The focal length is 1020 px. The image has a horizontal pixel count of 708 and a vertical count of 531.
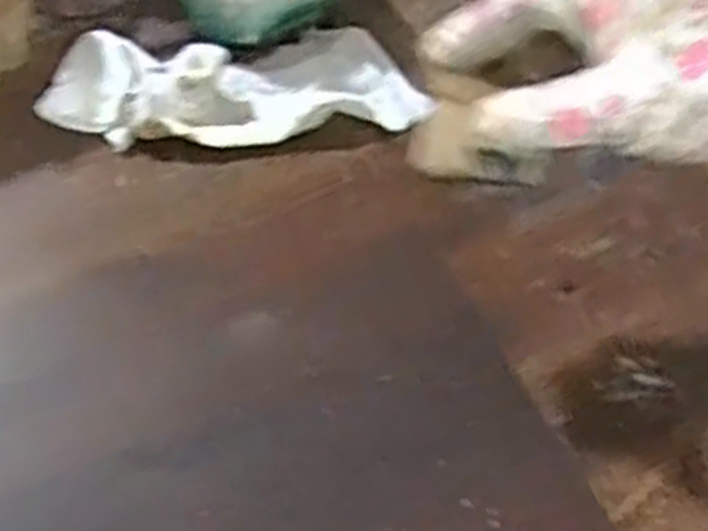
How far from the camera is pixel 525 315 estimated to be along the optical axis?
57.3 centimetres

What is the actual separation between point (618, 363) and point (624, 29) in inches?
8.82

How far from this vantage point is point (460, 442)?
0.404 m

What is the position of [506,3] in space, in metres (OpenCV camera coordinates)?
(0.058, -0.102, 0.419)

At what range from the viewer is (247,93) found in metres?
0.613

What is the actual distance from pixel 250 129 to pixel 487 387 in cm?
24.3

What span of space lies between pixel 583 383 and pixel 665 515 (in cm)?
7.6

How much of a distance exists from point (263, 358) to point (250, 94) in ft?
0.770

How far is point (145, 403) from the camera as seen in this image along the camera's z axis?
422mm

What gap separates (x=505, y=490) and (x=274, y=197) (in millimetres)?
240

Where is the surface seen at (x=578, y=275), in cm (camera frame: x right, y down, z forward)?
(12.3, 0.7, 59.3)

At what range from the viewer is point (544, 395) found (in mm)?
547

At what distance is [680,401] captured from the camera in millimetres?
559

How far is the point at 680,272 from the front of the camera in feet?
1.996

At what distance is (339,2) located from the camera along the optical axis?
65.4cm

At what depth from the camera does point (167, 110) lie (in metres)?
0.578

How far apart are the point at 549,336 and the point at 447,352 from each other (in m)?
0.166

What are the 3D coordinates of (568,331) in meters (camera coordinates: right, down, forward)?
(0.115, 0.037, 0.573)
